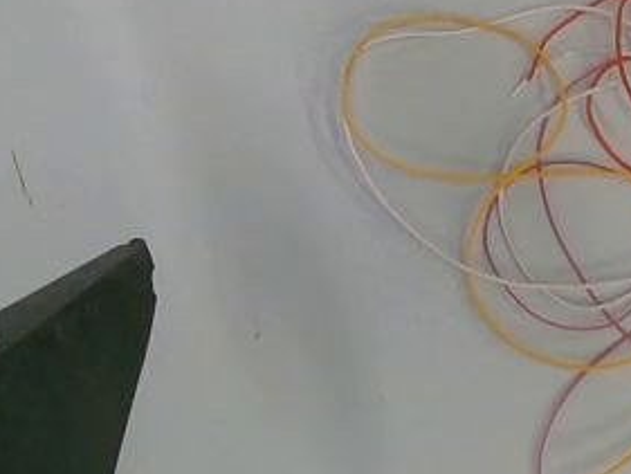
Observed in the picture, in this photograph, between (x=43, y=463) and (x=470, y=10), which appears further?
(x=470, y=10)

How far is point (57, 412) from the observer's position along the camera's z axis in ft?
0.382

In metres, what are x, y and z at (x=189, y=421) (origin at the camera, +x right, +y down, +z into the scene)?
(-0.049, 0.073, 0.368)

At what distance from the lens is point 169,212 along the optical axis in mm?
374

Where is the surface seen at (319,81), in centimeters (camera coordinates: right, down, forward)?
(0.2, -6.5, 36.4)

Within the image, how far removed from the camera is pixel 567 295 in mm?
339

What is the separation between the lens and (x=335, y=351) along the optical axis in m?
0.357

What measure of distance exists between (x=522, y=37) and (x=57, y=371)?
277 millimetres

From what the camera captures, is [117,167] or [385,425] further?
[117,167]

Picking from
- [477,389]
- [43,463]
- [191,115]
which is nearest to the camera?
[43,463]

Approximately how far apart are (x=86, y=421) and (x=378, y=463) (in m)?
0.240

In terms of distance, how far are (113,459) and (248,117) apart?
0.804 ft

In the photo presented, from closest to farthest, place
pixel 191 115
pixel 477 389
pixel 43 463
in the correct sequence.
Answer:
pixel 43 463 → pixel 477 389 → pixel 191 115

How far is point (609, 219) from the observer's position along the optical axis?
33.7 cm

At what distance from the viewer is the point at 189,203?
1.223 feet

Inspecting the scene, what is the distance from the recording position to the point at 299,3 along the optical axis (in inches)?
14.49

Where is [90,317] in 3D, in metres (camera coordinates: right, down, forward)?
(-0.031, 0.011, 0.128)

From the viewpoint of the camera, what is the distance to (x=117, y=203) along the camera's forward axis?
14.93 inches

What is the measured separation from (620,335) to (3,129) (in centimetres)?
27.2

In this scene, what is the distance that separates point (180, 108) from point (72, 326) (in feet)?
0.867

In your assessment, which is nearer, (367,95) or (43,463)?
(43,463)

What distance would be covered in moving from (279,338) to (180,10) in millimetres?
146

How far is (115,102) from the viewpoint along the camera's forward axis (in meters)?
0.382
